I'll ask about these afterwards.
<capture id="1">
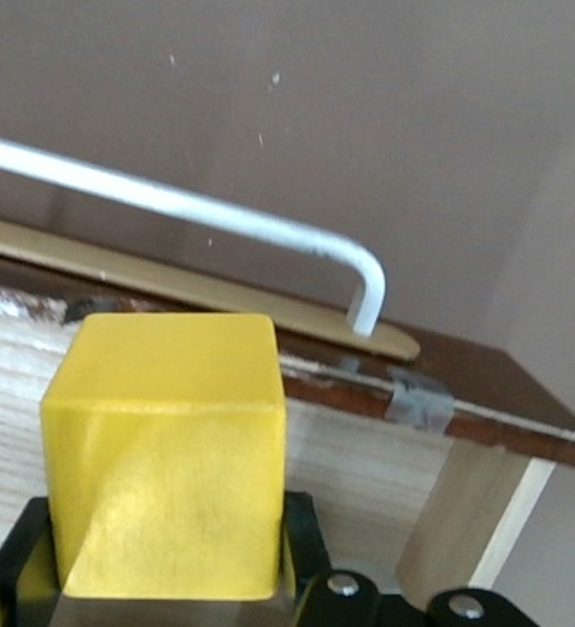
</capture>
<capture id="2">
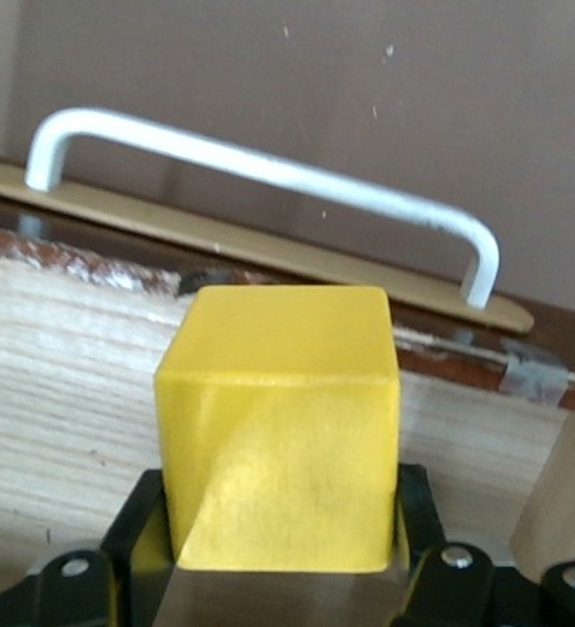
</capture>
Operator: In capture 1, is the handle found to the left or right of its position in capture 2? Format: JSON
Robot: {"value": "left"}
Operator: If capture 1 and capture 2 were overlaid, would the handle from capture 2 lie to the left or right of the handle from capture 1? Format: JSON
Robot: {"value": "right"}
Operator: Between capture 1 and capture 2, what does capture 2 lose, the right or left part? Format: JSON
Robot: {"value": "right"}
